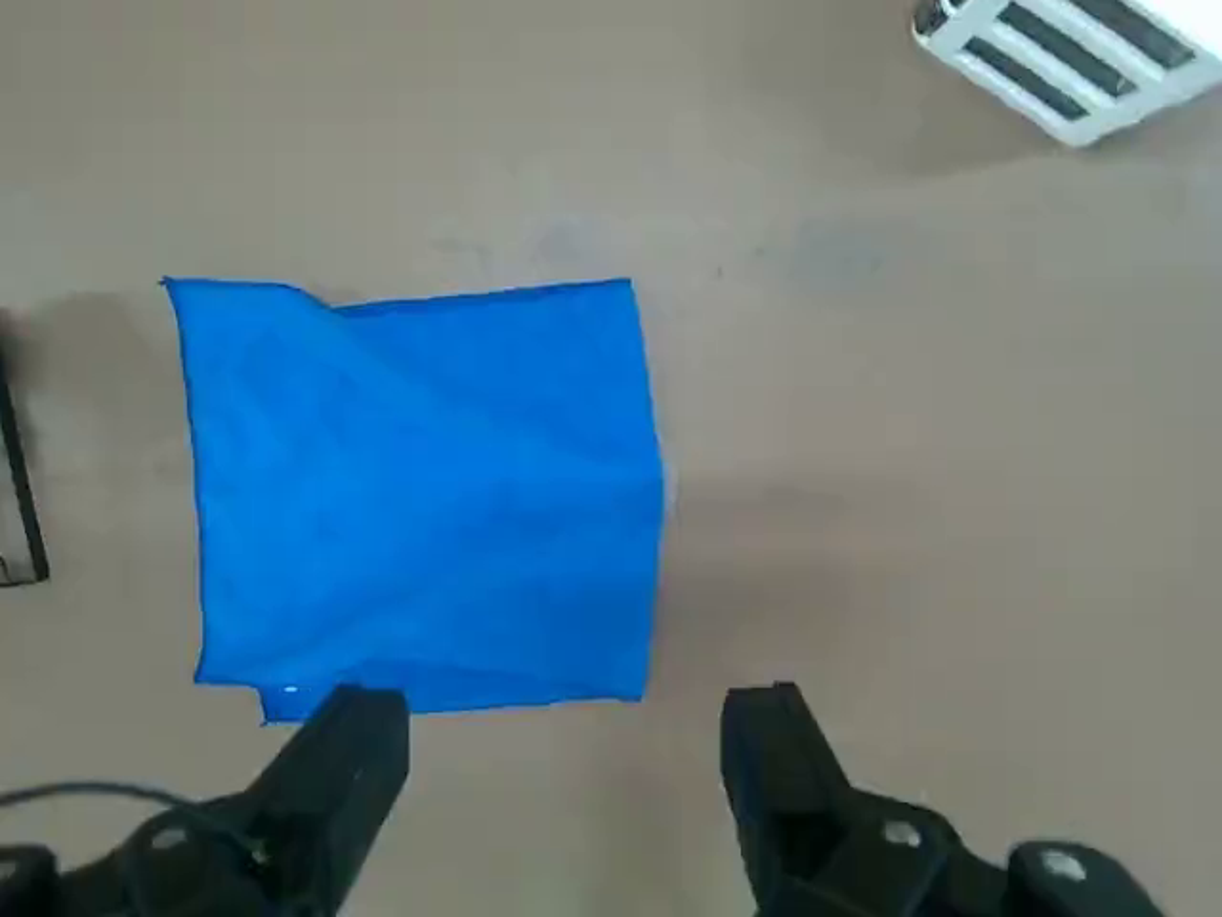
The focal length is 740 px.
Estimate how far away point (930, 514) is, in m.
0.610
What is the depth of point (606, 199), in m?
0.577
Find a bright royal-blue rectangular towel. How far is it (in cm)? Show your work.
Pixel: (430, 472)
Edges: (196, 501), (661, 474)
Size in pixels = sqrt((661 - 196)**2 + (501 - 474)**2) = 466 px
True size ~ 38.6 cm
Depth = focal length * true size / size in pixels = 740 * 38.6 / 466 = 61.3 cm
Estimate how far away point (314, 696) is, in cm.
63.3
